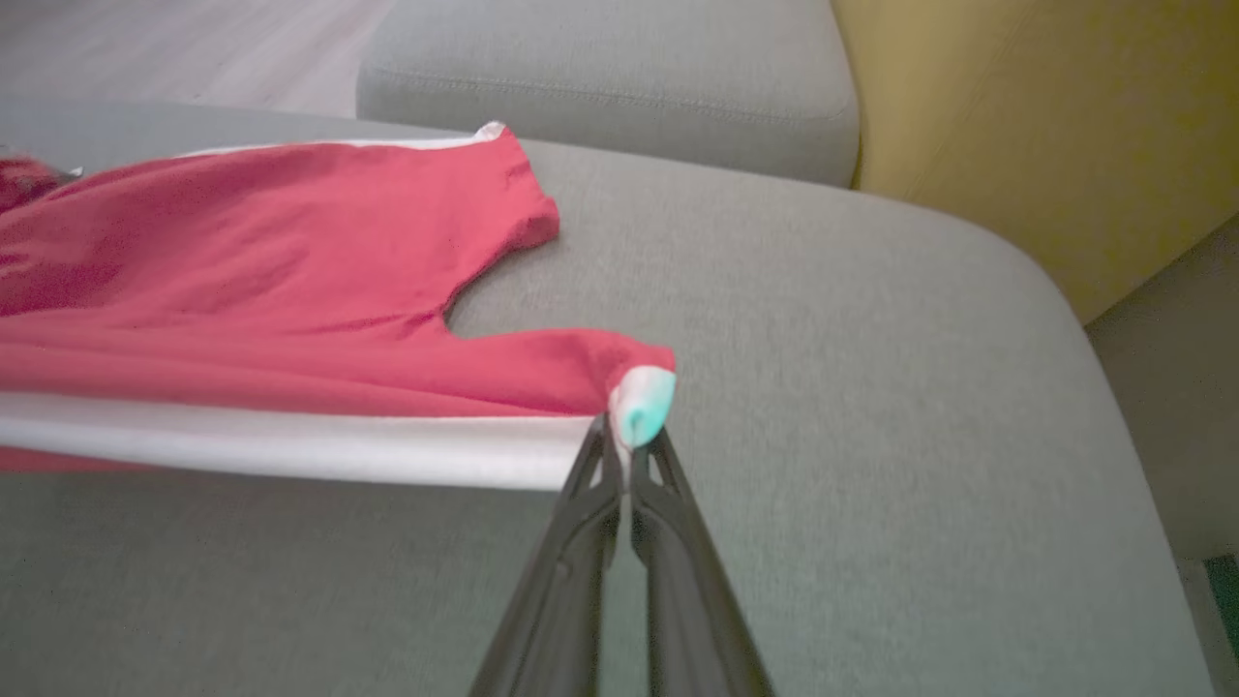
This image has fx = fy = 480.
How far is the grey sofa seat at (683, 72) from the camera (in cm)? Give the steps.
Physical size ≈ 52.1 cm
Edges: (378, 29), (854, 96)
Size in pixels = √((854 - 378)² + (96 - 29)²) = 481 px
Distance = focal length × physical size / size in pixels = 480 × 52.1 / 481 = 52.0 cm
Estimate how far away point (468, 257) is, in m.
0.282
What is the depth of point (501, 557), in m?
0.204
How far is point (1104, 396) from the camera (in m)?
0.290
